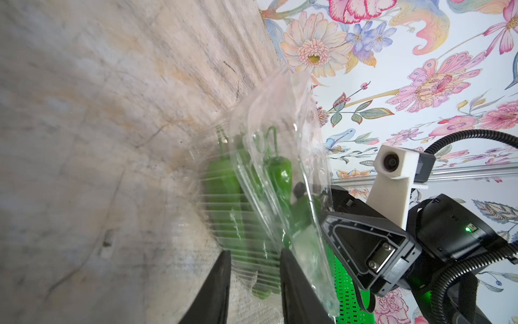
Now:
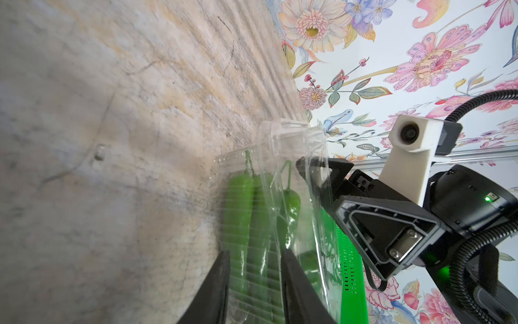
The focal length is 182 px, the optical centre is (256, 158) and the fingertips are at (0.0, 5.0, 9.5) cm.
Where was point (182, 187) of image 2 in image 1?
[189, 250]
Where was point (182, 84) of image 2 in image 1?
[190, 140]
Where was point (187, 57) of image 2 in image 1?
[194, 112]
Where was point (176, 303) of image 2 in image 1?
out of view
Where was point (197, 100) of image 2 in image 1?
[204, 152]
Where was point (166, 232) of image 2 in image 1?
[173, 304]
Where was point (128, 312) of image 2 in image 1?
out of view
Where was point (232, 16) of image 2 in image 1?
[237, 56]
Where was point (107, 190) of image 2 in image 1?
[114, 277]
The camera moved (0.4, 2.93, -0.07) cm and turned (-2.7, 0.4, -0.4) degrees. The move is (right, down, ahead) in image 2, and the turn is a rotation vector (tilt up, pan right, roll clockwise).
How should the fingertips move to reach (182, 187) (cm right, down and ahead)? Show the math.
In image 1: (189, 250)
Lens distortion: small
With the camera's turn undone = (189, 250) rotated by (2.7, -0.4, 0.4) degrees = (188, 239)
Shift in y = 239 - 187 = 52 px
Pixels from centre = 239 - 158 = 81 px
Depth = (focal length * move down - pixels from centre * move ahead) / shift = (182 * 2.93 - 81 * (-0.07)) / 52 = (533.26 - (-5.67)) / 52 = 538.93 / 52 = 10.4 cm
Right of the camera = (x - centre x) * depth / focal length = (182 - 256) * 10.4 / 182 = -4.2 cm
Down from the camera = (y - centre y) * depth / focal length = (187 - 158) * 10.4 / 182 = 1.7 cm
Offset = (right, down, depth) - fingertips = (-4.2, 1.7, 10.4) - (0.0, 5.0, 9.5) = (-4.2, -3.3, 0.9) cm
Would the fingertips close on that exact spot? no
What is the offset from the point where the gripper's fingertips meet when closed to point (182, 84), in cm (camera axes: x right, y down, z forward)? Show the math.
In image 1: (190, 140)
Lens distortion: small
With the camera's turn undone = (190, 140) rotated by (2.7, -0.4, 0.4) degrees = (188, 131)
Shift in y = 131 - 84 = 47 px
Pixels from centre = 131 - 158 = -27 px
Depth = (focal length * move down - pixels from centre * move ahead) / shift = (182 * 2.93 - (-27) * (-0.07)) / 47 = (533.26 - 1.89) / 47 = 531.37 / 47 = 11.3 cm
Right of the camera ~ -4.6 cm
Down from the camera ~ -4.3 cm
Offset = (right, down, depth) - fingertips = (-4.6, -4.3, 11.3) - (0.0, 5.0, 9.5) = (-4.6, -9.3, 1.8) cm
Would the fingertips close on that exact spot? no
